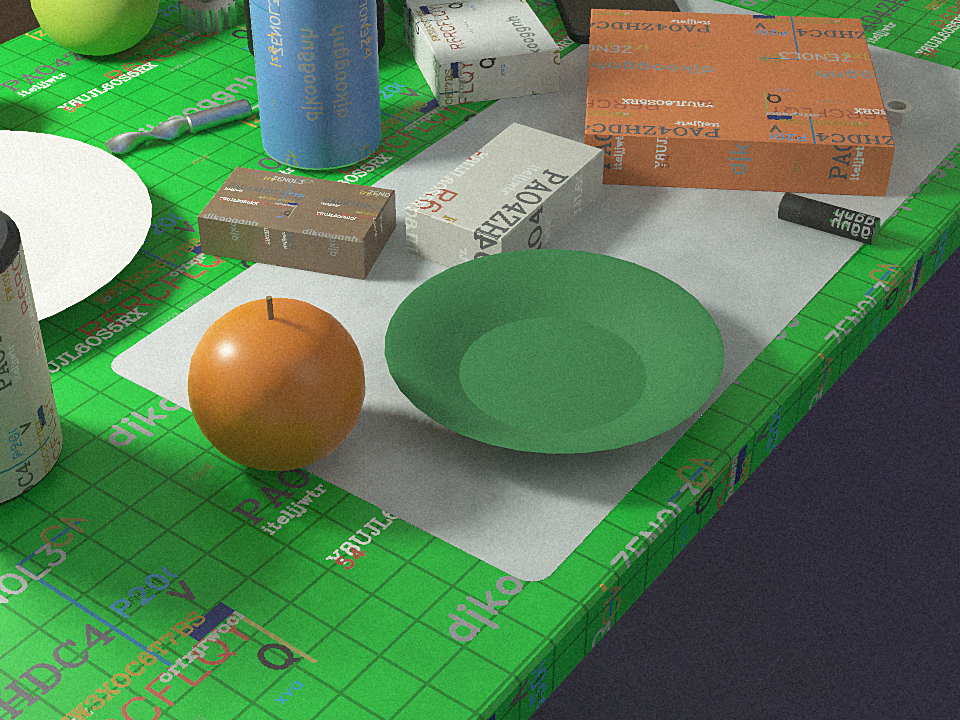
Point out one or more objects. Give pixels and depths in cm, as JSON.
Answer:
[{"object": "battery", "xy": [829, 218], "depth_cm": 78.3}, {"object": "box", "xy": [480, 49], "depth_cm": 89.4}]

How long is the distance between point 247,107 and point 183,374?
0.24 meters

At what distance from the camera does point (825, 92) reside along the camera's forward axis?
0.85 meters

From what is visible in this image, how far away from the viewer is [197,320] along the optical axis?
0.73 metres

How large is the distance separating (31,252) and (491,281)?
232mm

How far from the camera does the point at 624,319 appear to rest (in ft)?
2.36

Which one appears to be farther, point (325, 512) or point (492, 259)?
point (492, 259)

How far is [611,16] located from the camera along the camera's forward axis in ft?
3.03

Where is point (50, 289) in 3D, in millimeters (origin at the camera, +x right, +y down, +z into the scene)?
(-205, -34, 737)

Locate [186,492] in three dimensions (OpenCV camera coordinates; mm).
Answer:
(-121, 55, 635)

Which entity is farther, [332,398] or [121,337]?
[121,337]

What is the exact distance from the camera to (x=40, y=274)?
0.75 meters

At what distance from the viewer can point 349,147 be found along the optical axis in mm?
831

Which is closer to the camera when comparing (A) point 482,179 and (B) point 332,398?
(B) point 332,398

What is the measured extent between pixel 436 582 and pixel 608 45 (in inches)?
16.16

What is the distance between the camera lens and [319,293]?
0.75m

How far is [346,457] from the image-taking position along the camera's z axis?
2.141 feet

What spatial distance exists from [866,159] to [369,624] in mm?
392
